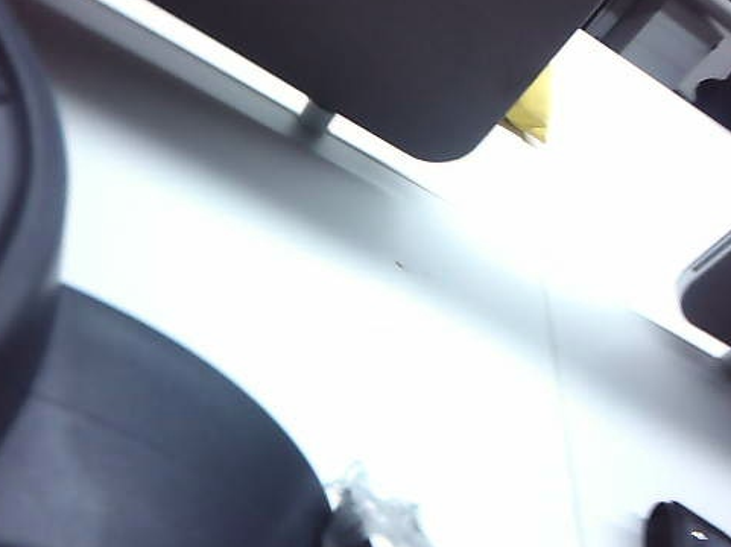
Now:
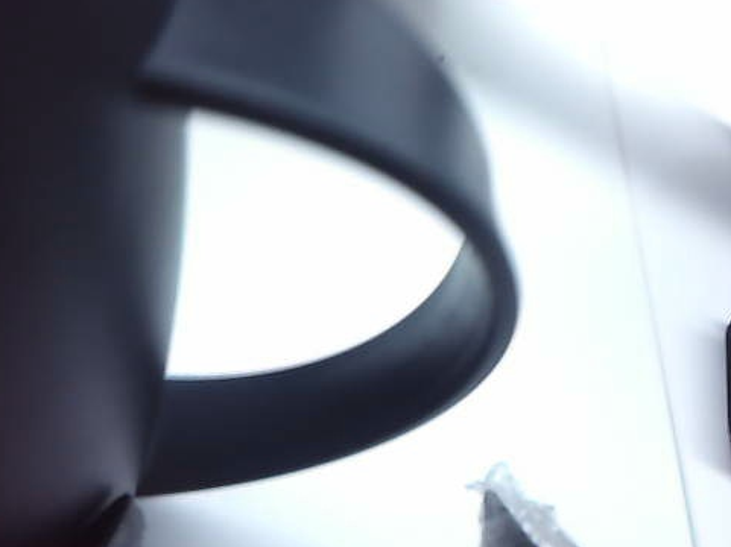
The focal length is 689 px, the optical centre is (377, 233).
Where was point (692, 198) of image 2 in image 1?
[615, 392]
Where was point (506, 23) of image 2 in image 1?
[455, 229]
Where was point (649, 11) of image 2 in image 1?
[581, 212]
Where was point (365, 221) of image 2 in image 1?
[324, 423]
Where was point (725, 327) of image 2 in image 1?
[644, 522]
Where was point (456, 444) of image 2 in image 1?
out of view
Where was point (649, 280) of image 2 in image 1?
[575, 474]
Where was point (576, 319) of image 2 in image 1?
[508, 516]
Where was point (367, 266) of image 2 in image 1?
[323, 468]
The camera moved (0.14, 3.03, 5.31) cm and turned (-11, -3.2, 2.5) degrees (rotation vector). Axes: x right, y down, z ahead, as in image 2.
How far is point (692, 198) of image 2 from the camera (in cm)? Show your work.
Match in image 1: (615, 392)
Lens distortion: small
Without the rotation = (615, 392) rotated by (11, 3.2, -2.5) degrees = (657, 248)
Disparity in y = 248 - 198 = 50 px
Pixels from centre = 248 - 233 = 15 px
Depth = (focal length * move down - pixels from centre * move ahead) / disparity = (689 * 3.03 - 15 * 5.31) / 50 = (2087.67 - 79.65) / 50 = 2008.02 / 50 = 40.2 cm
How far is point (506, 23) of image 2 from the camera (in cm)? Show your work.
Match in image 1: (455, 229)
Lens distortion: small
Without the rotation = (455, 229) rotated by (11, 3.2, -2.5) degrees = (493, 90)
Disparity in y = 90 - 23 = 67 px
Pixels from centre = 90 - 233 = -143 px
Depth = (focal length * move down - pixels from centre * move ahead) / disparity = (689 * 3.03 - (-143) * 5.31) / 67 = (2087.67 - (-759.33)) / 67 = 2847 / 67 = 42.5 cm
